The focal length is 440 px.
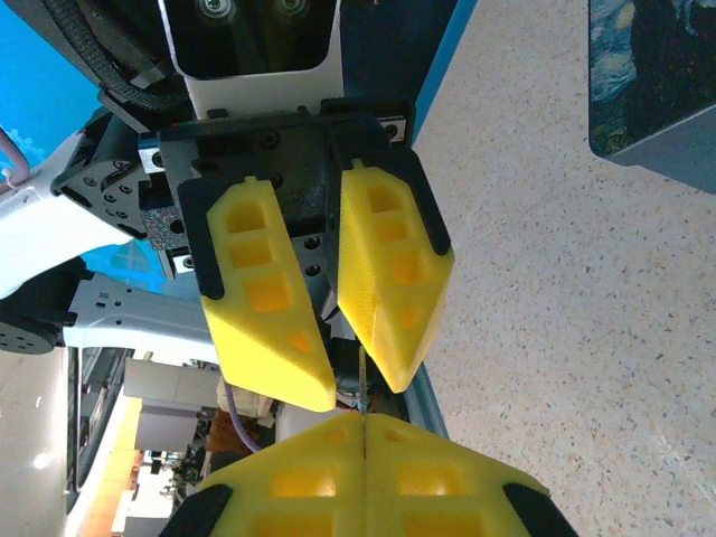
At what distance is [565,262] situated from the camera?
0.302 m

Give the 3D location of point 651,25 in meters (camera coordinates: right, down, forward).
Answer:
(0.123, -0.105, 0.183)

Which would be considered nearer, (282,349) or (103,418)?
(282,349)

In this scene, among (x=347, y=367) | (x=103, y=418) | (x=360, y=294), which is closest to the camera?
(x=360, y=294)

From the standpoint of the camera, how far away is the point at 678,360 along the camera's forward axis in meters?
0.216

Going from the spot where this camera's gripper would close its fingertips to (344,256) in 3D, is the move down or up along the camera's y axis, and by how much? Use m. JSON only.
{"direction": "up", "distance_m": 0.040}

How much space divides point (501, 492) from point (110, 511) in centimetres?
621.4

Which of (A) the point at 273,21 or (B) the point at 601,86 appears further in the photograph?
(B) the point at 601,86

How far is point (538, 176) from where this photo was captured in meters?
0.349

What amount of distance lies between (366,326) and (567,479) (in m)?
0.211

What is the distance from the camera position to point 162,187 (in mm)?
152

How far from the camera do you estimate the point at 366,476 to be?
6.5 centimetres

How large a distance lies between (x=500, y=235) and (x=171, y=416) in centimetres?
633.4

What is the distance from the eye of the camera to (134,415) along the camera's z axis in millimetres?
5635

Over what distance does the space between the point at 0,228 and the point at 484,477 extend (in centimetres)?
32.4

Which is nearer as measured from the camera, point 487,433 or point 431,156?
point 487,433

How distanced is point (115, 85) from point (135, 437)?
20.935ft

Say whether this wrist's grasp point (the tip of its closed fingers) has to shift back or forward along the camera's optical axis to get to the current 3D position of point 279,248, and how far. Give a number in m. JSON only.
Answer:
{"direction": "forward", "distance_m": 0.022}

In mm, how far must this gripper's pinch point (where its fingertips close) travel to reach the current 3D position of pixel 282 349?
28

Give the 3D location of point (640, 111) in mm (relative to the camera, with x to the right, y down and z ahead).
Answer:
(116, -67, 180)

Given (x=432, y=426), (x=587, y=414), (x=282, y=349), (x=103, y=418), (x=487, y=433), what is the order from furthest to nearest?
1. (x=103, y=418)
2. (x=432, y=426)
3. (x=487, y=433)
4. (x=587, y=414)
5. (x=282, y=349)

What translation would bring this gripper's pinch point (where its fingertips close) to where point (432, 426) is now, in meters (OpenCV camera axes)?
(0.068, 0.113, 0.327)

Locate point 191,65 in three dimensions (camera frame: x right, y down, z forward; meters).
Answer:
(-0.048, -0.060, 0.125)

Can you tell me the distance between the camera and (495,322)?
36.1cm

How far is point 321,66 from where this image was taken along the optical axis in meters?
0.134

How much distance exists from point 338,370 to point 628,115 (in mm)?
398

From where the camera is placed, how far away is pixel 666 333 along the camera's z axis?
0.225 meters
